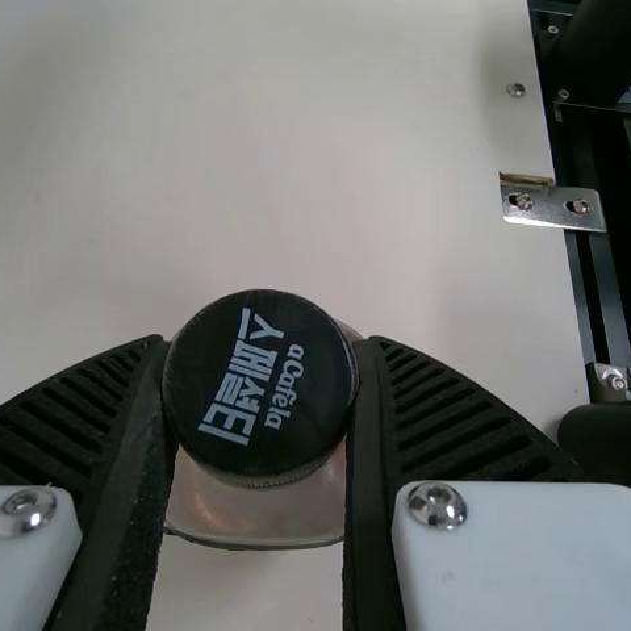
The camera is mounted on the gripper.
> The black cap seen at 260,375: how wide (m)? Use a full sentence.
The breadth of the black cap seen at 260,375 is about 0.039 metres.
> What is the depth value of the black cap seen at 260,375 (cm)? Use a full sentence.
Seen from the camera, the black cap seen at 260,375 lies at a depth of 10.7 centimetres.
